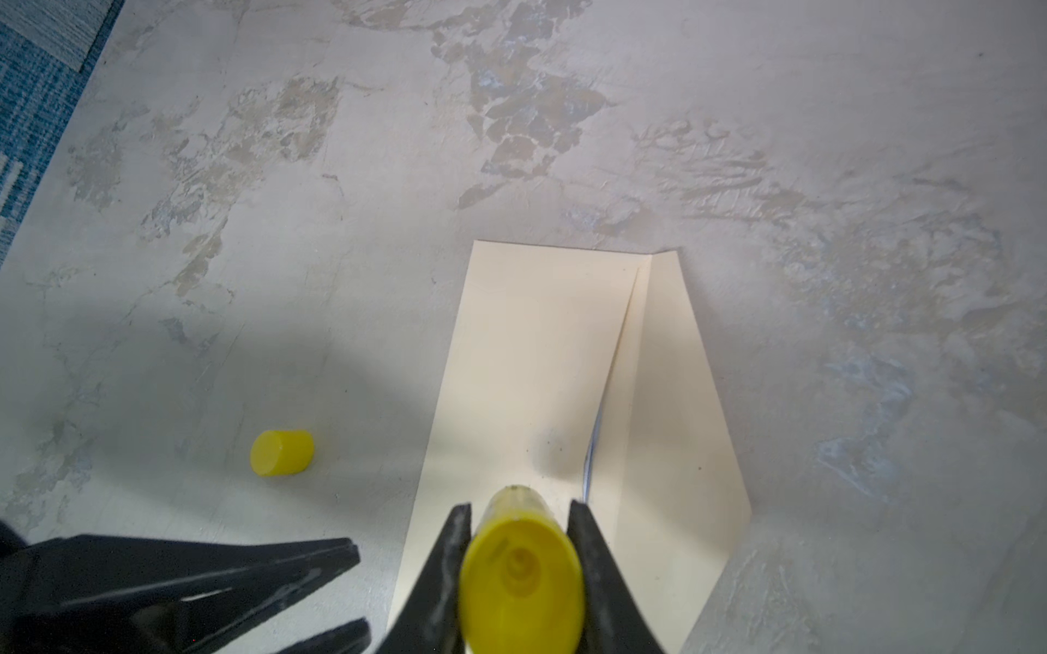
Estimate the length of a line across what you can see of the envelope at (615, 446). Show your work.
True span ≈ 16.0 cm
Edge pixels: (432, 427), (736, 459)
Span in pixels = sqrt((736 - 432)^2 + (459 - 427)^2) = 306 px
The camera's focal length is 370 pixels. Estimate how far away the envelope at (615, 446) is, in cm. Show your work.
Depth = focal length * true span / span in pixels = 370 * 16.0 / 306 = 19.3 cm
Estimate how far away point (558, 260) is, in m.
0.222
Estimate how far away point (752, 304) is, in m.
0.187
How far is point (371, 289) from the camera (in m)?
0.257
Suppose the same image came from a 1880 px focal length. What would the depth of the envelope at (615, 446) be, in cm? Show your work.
Depth = focal length * true span / span in pixels = 1880 * 16.0 / 306 = 98.3 cm
